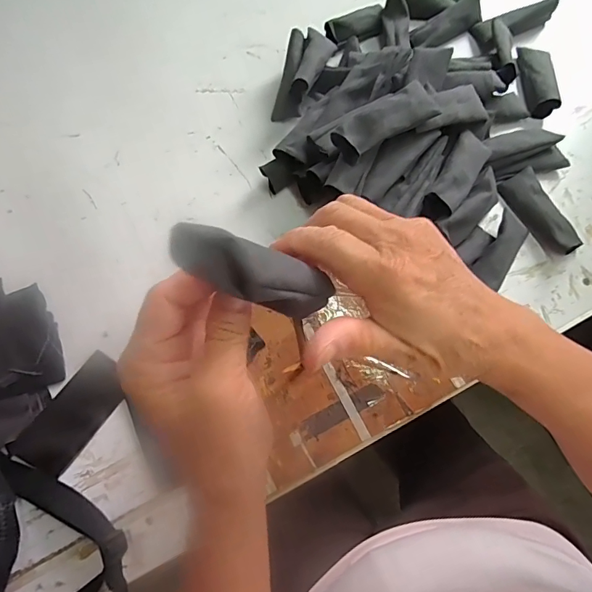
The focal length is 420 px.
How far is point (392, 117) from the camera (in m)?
0.386
